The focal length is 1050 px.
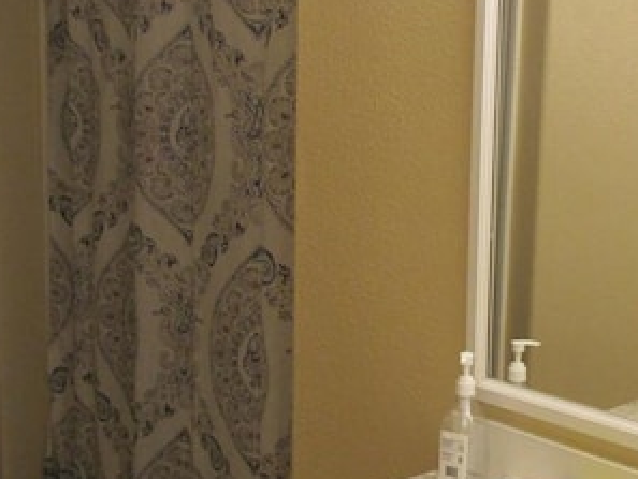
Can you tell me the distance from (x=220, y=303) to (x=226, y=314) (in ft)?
0.09

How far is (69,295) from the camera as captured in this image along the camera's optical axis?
291 cm

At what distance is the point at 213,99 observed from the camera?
7.58ft

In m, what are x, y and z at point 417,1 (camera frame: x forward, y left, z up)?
(1.47, -0.14, 0.34)

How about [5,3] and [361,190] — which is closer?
[361,190]

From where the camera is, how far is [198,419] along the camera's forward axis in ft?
7.96

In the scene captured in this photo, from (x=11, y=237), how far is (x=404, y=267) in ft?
5.62

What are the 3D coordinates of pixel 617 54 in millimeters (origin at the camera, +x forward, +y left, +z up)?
(1307, -380, 236)

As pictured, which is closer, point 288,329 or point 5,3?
point 288,329

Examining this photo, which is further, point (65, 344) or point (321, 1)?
point (65, 344)

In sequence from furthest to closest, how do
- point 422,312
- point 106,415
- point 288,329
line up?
point 106,415 > point 288,329 > point 422,312

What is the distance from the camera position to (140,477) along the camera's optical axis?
8.45 ft

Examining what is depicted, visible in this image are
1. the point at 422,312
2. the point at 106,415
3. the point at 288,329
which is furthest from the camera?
the point at 106,415

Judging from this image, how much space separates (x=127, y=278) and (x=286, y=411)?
25.9 inches

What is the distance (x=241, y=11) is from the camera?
7.28 ft

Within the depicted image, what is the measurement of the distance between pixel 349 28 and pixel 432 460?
0.65 metres

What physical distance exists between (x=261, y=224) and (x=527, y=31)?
0.98 m

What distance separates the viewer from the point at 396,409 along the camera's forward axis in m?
1.58

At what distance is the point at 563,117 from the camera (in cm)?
137

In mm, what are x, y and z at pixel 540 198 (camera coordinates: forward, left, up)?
(1400, -299, 55)

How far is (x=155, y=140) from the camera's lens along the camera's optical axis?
2.44 m

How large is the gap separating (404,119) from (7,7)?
1.70m

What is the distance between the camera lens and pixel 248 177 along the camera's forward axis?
2254mm
